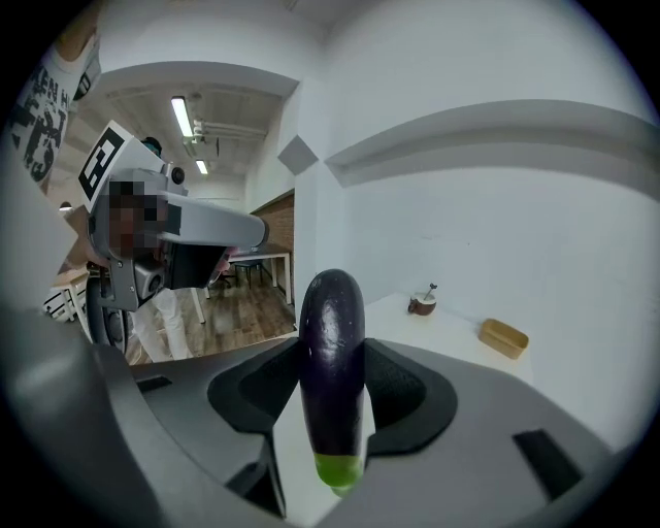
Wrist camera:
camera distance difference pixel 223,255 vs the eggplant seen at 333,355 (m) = 0.05
